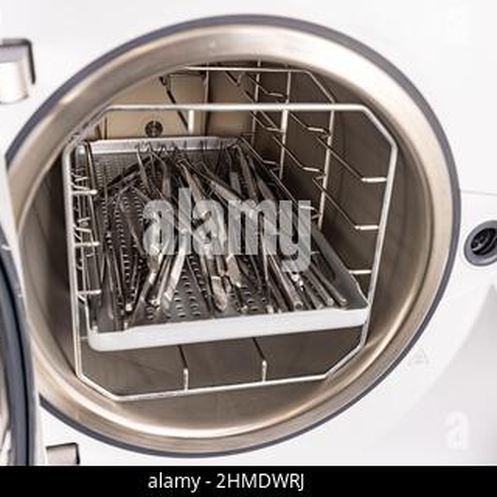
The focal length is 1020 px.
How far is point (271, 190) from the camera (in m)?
0.87
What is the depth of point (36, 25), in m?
0.56
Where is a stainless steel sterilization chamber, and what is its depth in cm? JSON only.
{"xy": [227, 306], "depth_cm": 72.8}
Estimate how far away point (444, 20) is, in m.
0.60
